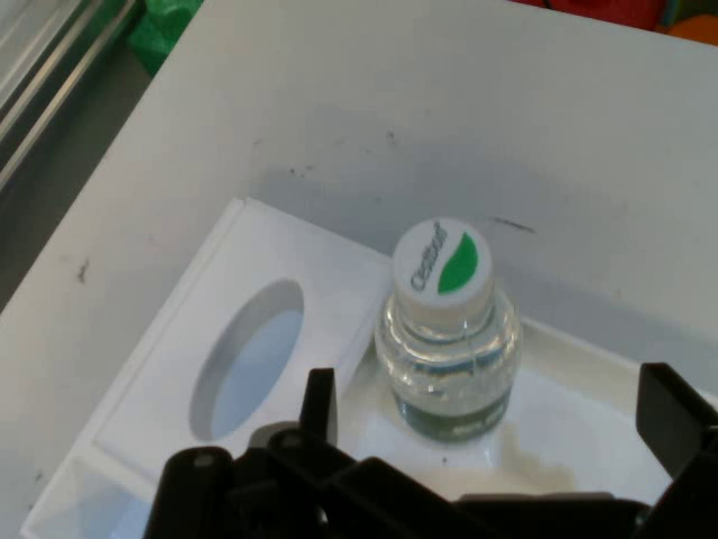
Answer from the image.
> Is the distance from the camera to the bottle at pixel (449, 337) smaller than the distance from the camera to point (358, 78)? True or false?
True.
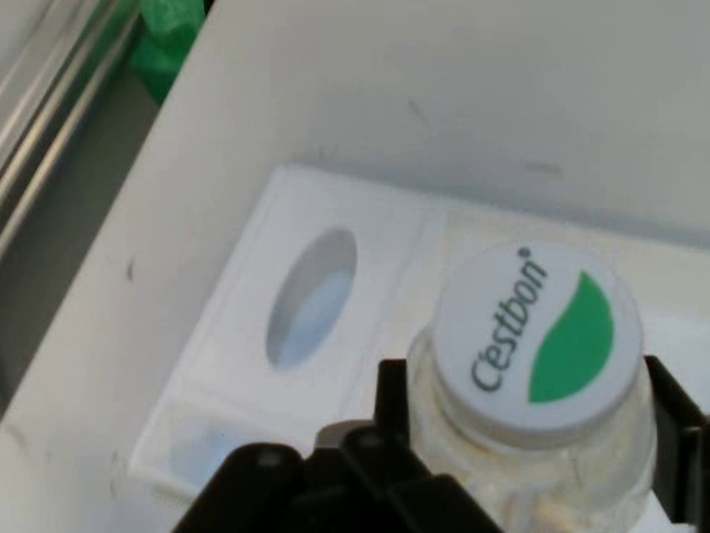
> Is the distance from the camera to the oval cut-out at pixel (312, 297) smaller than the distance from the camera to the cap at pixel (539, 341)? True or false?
False.
